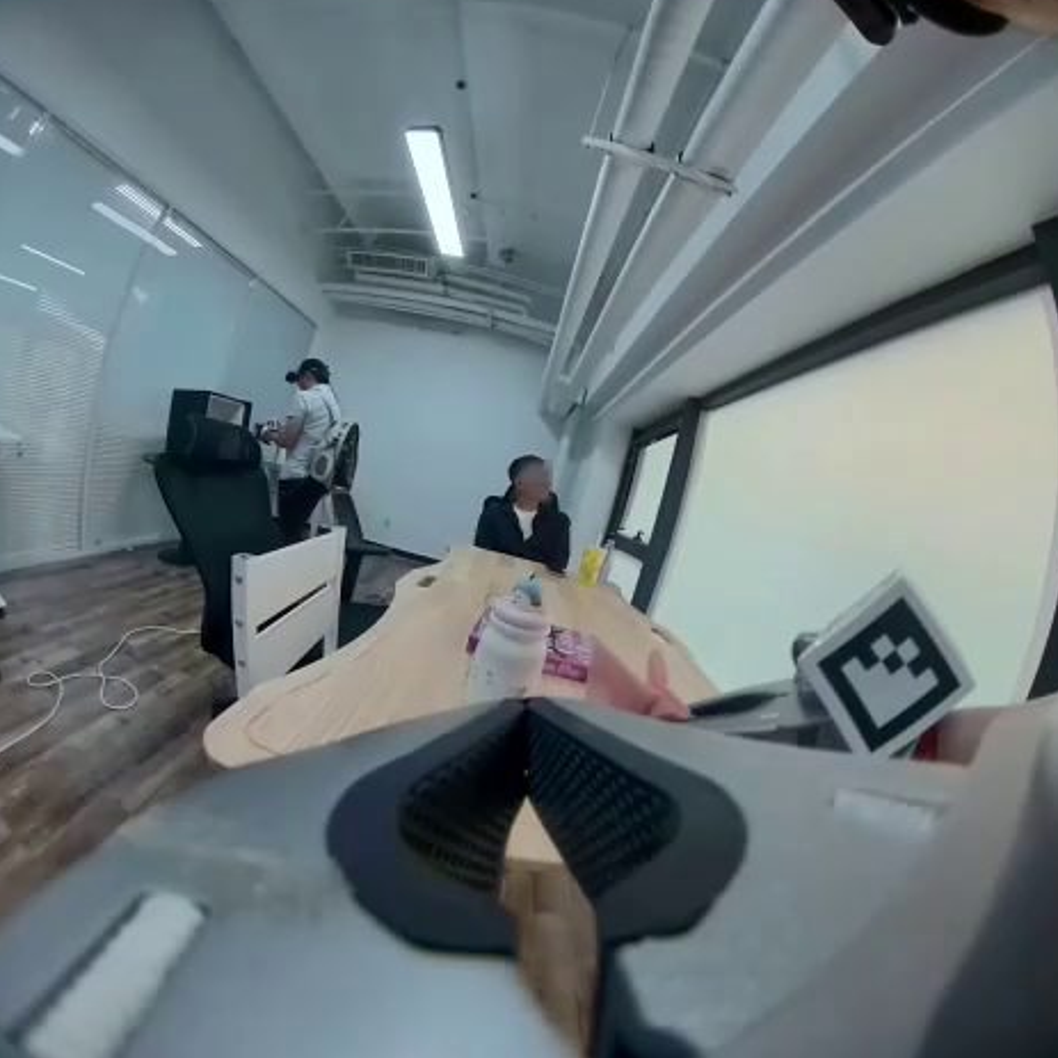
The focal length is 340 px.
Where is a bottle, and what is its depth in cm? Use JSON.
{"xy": [517, 629], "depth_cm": 33.6}
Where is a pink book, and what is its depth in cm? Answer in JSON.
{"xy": [567, 650], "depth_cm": 60.3}
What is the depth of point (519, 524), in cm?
169.2
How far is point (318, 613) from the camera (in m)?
0.660
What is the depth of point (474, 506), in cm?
363.2
